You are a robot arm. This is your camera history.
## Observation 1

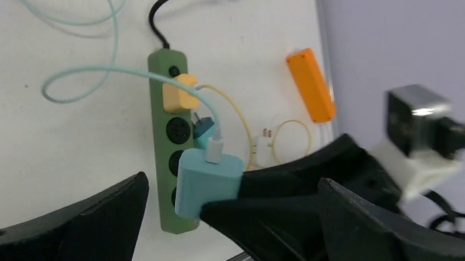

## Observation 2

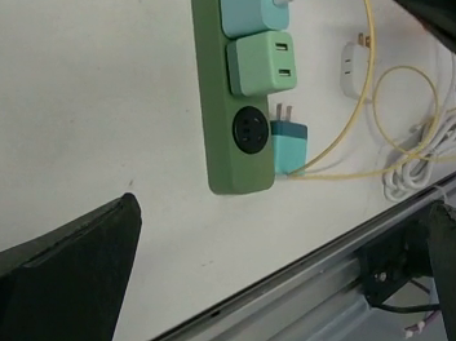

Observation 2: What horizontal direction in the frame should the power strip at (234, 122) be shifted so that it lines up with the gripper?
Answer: Right
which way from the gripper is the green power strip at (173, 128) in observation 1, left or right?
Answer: Left
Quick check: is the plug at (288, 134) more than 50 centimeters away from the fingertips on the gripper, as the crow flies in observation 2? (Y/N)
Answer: N
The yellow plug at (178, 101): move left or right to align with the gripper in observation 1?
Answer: Right
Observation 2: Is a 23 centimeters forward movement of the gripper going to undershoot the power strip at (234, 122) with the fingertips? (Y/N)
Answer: N
